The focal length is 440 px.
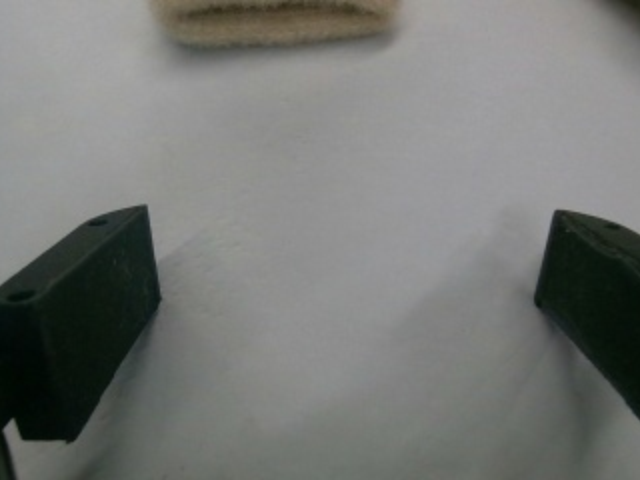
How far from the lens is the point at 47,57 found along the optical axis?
0.425 feet

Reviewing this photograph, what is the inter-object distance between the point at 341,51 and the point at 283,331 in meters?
0.088

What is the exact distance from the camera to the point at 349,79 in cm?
12.9

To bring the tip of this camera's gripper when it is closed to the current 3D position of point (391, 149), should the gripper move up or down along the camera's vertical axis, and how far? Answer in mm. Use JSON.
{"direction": "up", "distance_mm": 20}

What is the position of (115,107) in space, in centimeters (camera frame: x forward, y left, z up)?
(12.2, 5.8, 3.8)

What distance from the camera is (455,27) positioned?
139 mm

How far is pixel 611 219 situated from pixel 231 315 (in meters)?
0.100

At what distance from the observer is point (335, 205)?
111mm

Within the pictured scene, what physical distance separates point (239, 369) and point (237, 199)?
0.042 metres

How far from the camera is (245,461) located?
3.38 inches

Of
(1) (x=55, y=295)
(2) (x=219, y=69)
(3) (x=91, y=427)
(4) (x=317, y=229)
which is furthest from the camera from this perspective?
(2) (x=219, y=69)

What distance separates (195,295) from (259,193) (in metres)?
0.030

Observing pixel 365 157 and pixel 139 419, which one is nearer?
pixel 139 419

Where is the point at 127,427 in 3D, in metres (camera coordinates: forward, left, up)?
(0.088, 0.039, -0.038)

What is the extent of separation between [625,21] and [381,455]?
0.511 feet

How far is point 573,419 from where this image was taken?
9.1 cm

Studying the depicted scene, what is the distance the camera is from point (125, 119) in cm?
12.1

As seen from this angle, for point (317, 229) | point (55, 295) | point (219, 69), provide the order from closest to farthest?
point (55, 295)
point (317, 229)
point (219, 69)

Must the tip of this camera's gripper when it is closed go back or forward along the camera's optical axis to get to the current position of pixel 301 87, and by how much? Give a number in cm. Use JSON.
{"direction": "forward", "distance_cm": 1.9}

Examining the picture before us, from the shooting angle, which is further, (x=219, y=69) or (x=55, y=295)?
(x=219, y=69)

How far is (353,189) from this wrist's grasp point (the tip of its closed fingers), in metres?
0.011

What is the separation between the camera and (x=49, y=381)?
2.43 inches

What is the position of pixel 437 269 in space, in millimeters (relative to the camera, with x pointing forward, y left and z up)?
(104, -28, -7)

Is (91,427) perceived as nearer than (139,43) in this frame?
Yes

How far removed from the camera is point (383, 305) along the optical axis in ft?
0.329

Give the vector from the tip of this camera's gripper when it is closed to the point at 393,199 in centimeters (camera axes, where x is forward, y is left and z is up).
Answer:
(0.5, -1.4, 0.6)

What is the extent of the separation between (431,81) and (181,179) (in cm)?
7.8
